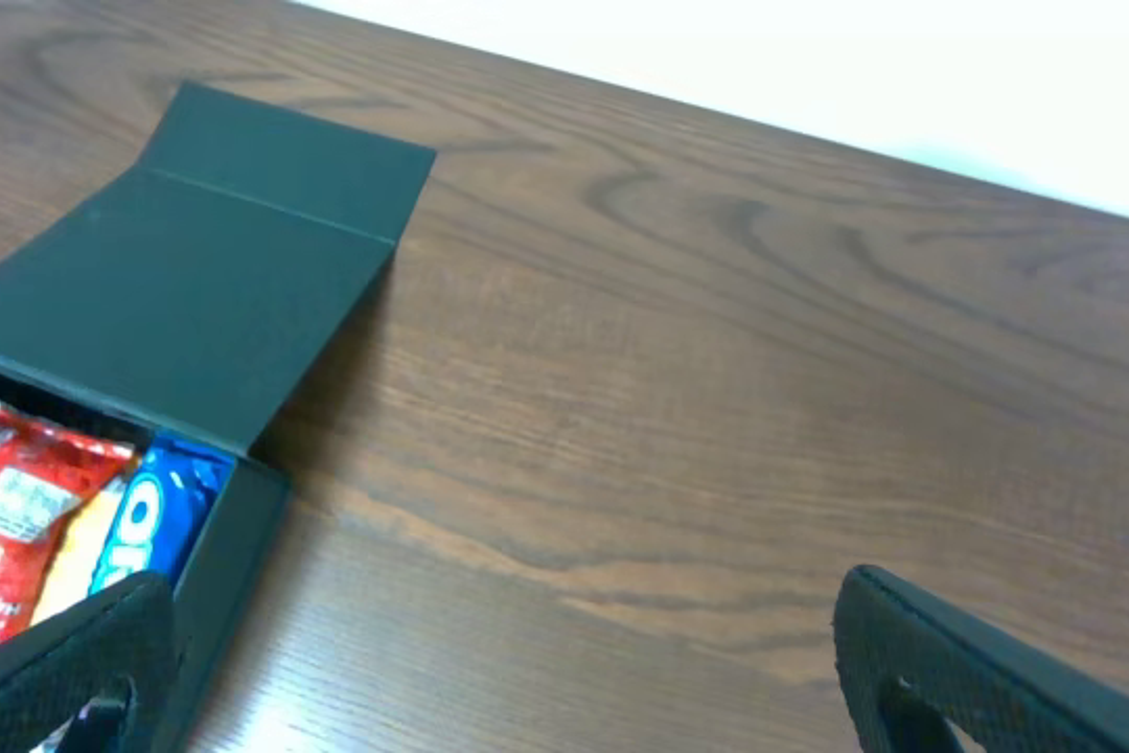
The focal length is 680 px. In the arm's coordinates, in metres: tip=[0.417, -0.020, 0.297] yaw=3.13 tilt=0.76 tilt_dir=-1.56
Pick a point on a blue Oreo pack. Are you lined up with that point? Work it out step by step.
Blue Oreo pack: pixel (174, 488)
Where the gripper would land if it went straight down: (509, 612)
Gap right in the image ≈ -0.164 m
Gap up in the image ≈ 0.055 m
Image right, in the arm's axes = (cos(yaw), sin(yaw)) = (cos(3.13), sin(3.13)) = (-1.000, 0.012)
Image up, in the arm's axes = (-sin(yaw), cos(yaw)) = (-0.012, -1.000)
Move = gap right × image right + gap up × image up = -0.164 × (-1.000, 0.012) + 0.055 × (-0.012, -1.000) = (0.163, -0.057) m
Target = tip + move = (0.417, -0.020) + (0.163, -0.057) = (0.580, -0.077) m
Distance to move = √(0.163² + (-0.057)²) = 0.173 m
Lined up (within 0.02 m)? 0.173 ≥ 0.02, so no
